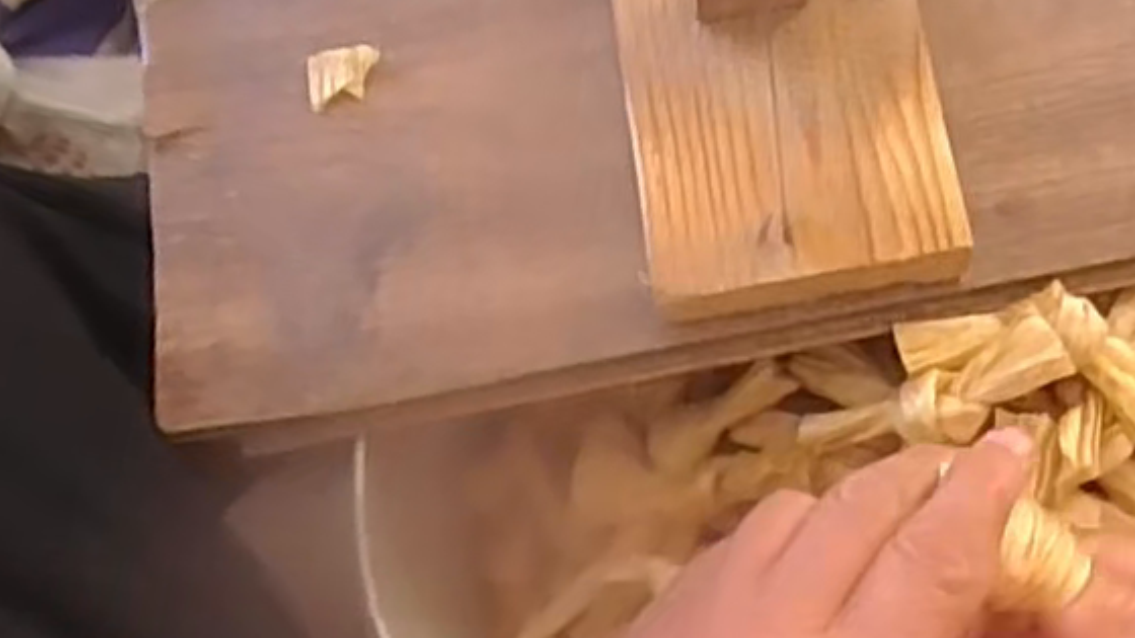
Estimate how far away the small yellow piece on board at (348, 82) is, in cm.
41.5
